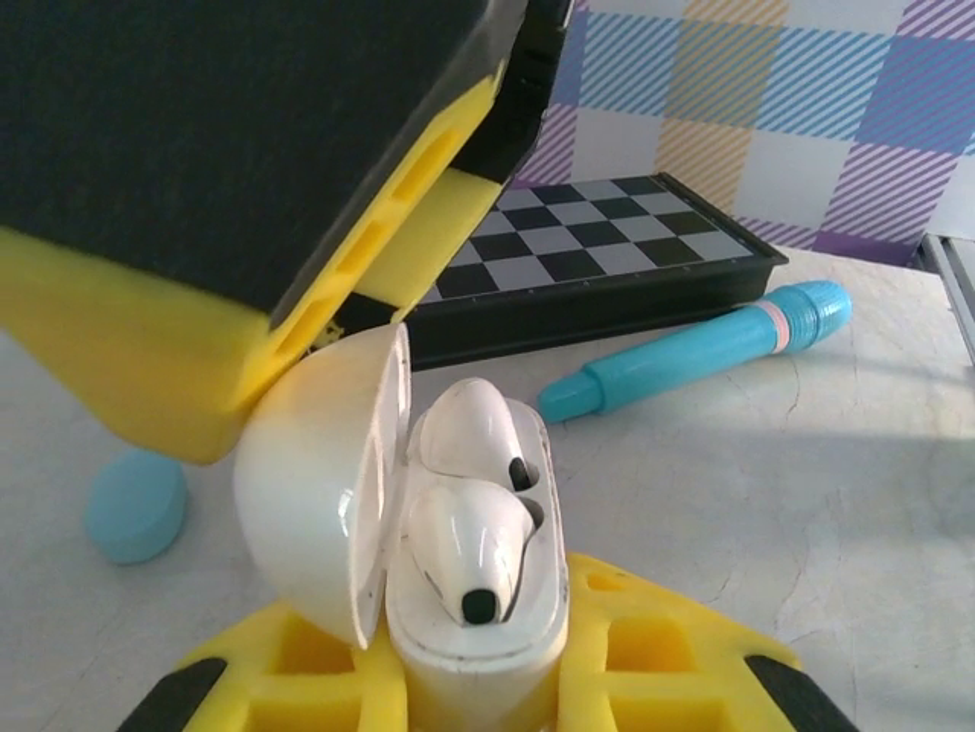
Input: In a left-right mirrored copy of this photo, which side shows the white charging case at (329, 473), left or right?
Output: right
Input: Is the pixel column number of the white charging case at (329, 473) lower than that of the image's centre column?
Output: yes
